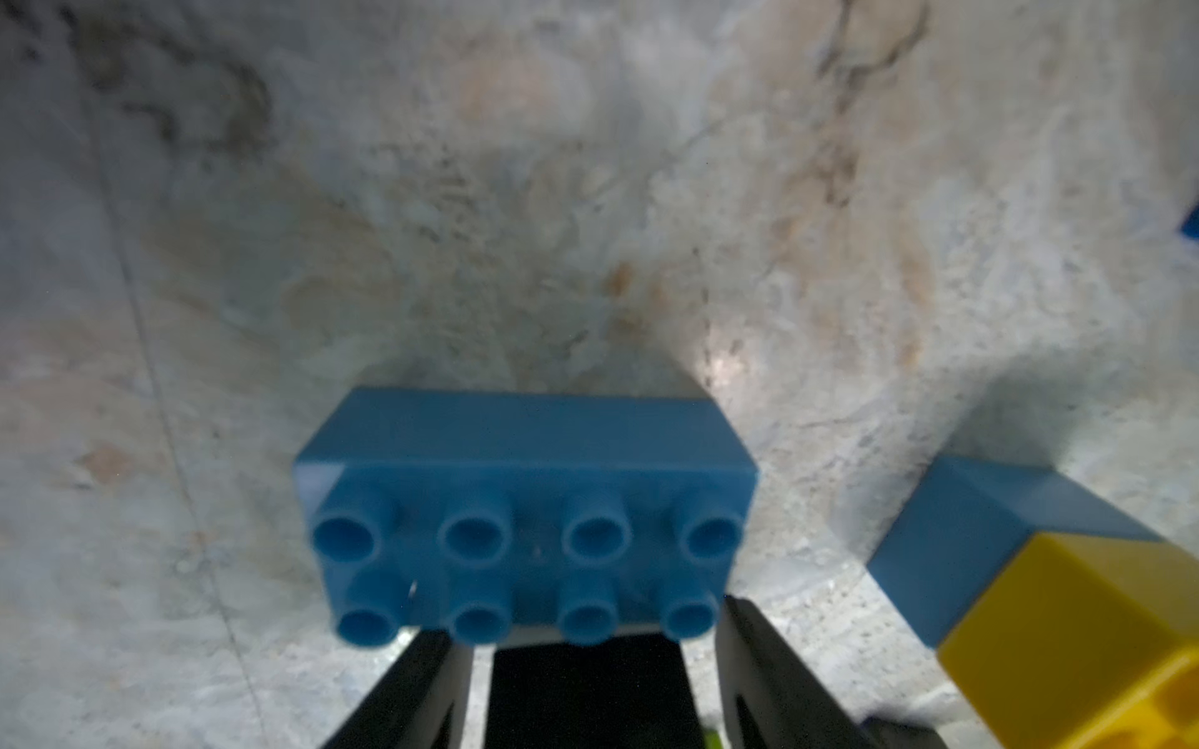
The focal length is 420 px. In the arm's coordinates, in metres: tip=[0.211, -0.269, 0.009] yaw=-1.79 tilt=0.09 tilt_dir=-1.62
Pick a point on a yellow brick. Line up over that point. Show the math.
Yellow brick: at (1068, 656)
Going straight down, the gripper lands at: (591, 608)
Offset right in the image: about 0.073 m
Offset up in the image: about 0.021 m (as if seen from straight overhead; perspective puts the point's pixel below the landing spot)
Image right, in the arm's axes = (cos(yaw), sin(yaw)) = (cos(-1.79), sin(-1.79)) = (-0.217, -0.976)
Image up, in the arm's axes = (-sin(yaw), cos(yaw)) = (0.976, -0.217)
Move = offset right * image right + offset up * image up = 0.073 * (-0.217, -0.976) + 0.021 * (0.976, -0.217) = (0.005, -0.076) m
Goal = tip + move = (0.211, -0.269) + (0.005, -0.076) = (0.216, -0.345) m
Length of the move = sqrt(0.005^2 + (-0.076)^2) = 0.076 m
Lined up already (within 0.02 m)? 0.076 >= 0.02, so no
